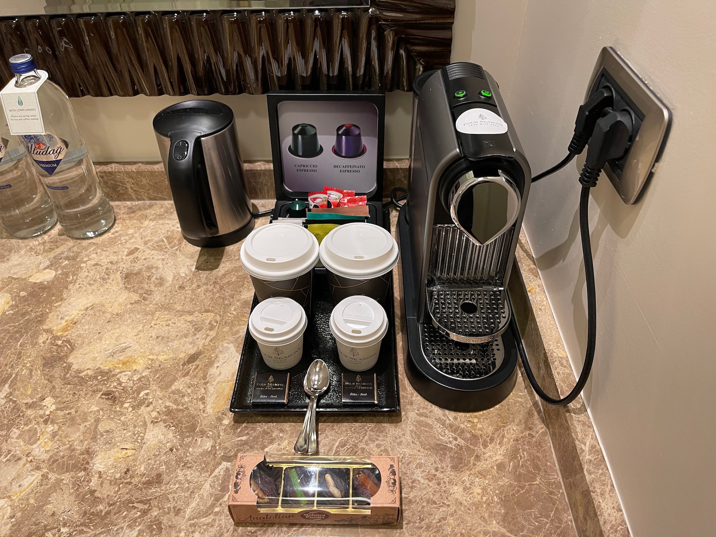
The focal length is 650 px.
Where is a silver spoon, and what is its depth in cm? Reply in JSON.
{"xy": [313, 391], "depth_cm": 75.9}
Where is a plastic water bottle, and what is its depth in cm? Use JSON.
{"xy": [61, 155], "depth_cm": 90.7}
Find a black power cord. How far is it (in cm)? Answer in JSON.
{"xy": [597, 156], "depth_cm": 62.0}
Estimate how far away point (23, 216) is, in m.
0.987
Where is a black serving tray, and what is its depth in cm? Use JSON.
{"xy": [326, 353], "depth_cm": 81.0}
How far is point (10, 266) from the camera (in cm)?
94.0
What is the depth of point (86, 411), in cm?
76.5
